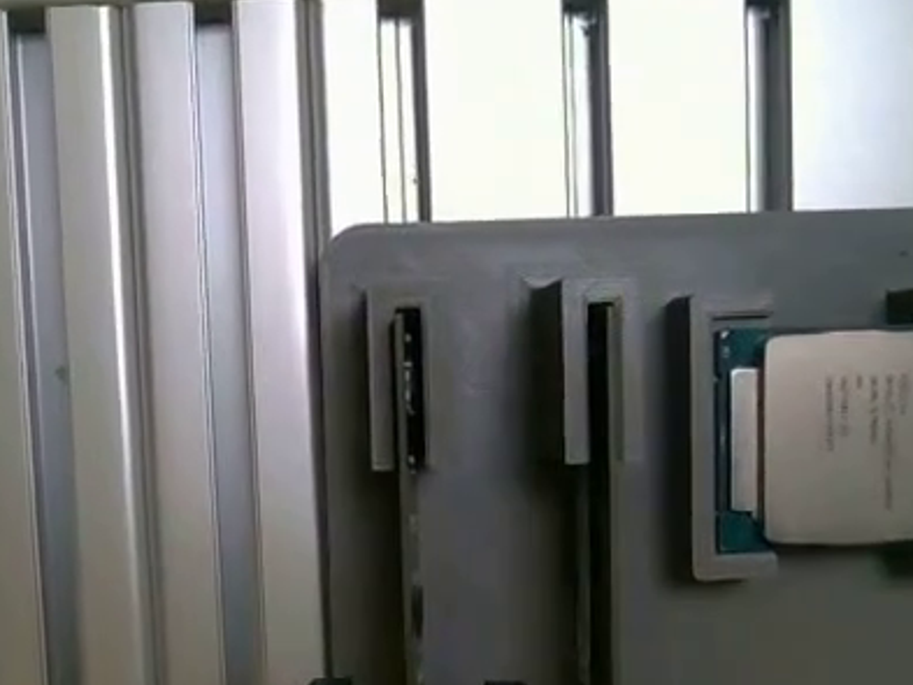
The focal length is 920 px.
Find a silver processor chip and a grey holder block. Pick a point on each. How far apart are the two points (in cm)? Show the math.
Silver processor chip: at (853, 407), depth: about 18.0 cm
Grey holder block: at (700, 319), depth: about 18.3 cm
Gap across the image: about 3.4 cm
Depth gap = 18.3 - 18.0 = 0.3 cm
Straight-line distance = sqrt(gap across the image^2 + depth gap^2) = sqrt(3.4^2 + 0.3^2) = 3.4 cm
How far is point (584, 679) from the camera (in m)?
0.188
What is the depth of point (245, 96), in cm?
20.0
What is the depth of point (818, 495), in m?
0.181
